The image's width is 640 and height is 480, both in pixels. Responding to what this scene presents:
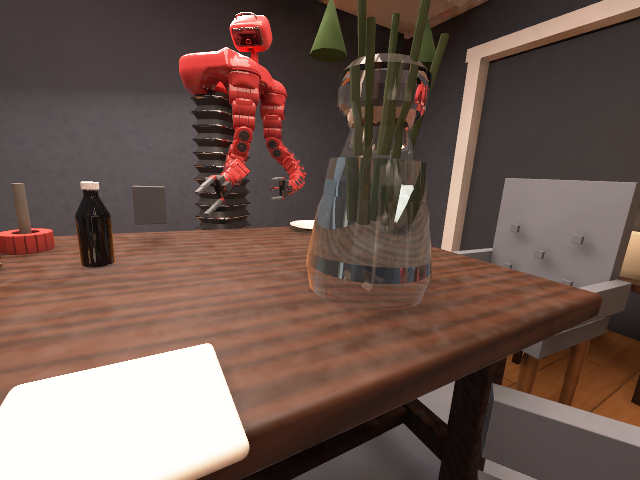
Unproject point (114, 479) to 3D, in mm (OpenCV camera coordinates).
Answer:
(-152, 177, 219)

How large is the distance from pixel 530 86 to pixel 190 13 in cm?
307.5

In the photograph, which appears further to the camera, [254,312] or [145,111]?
[145,111]

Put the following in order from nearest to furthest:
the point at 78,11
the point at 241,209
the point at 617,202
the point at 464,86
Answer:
1. the point at 617,202
2. the point at 241,209
3. the point at 78,11
4. the point at 464,86

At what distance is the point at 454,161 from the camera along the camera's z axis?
10.192ft

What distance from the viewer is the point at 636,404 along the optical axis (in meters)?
1.466

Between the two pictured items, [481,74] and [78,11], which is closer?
[78,11]

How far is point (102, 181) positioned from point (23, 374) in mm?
2835

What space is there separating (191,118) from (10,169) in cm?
143.2

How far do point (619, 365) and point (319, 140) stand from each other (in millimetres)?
3195

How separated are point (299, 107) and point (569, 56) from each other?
2418 millimetres

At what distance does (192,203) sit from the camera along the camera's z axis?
3.011 metres

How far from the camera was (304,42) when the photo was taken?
126.93 inches

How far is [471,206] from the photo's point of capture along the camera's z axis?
10.242 feet

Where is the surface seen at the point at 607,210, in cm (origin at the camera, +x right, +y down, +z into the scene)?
(115.1, -11.8, 118.9)

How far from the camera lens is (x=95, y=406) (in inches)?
11.17

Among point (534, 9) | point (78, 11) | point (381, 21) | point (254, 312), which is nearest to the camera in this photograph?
point (254, 312)

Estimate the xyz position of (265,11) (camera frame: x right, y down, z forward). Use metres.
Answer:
(-0.545, -2.283, 2.968)

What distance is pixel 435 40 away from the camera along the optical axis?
11.376ft

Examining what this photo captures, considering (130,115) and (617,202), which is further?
(130,115)

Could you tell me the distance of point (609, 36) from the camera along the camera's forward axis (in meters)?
2.132

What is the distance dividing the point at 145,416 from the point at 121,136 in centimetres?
301.8

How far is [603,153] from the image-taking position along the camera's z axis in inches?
86.54
